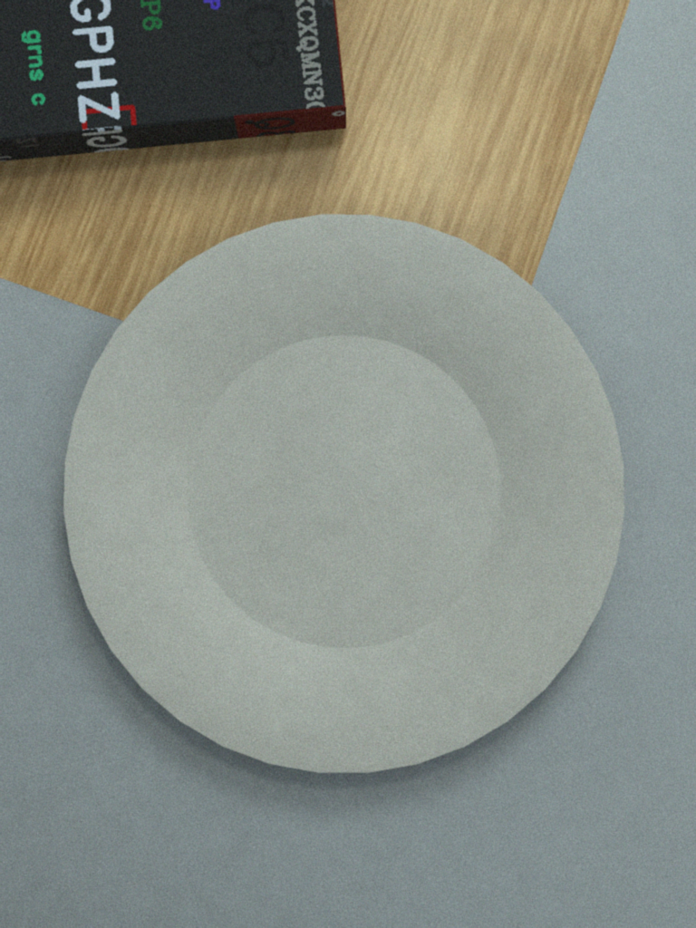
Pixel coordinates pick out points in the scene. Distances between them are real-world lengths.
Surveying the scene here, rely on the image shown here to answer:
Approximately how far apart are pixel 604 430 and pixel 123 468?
0.180 meters

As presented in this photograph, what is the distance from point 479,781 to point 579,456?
127 millimetres

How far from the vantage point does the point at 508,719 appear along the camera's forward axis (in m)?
0.475

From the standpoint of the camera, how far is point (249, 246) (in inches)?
19.38

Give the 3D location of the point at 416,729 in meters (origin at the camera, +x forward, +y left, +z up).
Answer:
(0.476, -0.025, -0.097)

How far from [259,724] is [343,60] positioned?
10.19 inches

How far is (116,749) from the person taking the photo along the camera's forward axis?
0.488 meters

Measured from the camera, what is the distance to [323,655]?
486 mm

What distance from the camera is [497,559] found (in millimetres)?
489

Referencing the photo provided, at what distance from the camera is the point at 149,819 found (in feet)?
1.593

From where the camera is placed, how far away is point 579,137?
0.511 m

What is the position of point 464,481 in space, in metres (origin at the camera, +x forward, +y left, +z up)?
(0.494, -0.044, -0.007)

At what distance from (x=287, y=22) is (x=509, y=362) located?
6.02 inches

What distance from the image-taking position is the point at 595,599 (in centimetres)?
47.9

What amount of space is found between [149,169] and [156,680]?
0.646 feet

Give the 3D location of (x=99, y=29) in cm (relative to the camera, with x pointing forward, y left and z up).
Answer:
(49.0, 9.4, 16.3)

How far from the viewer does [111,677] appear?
0.491m

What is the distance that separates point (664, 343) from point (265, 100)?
0.585 ft
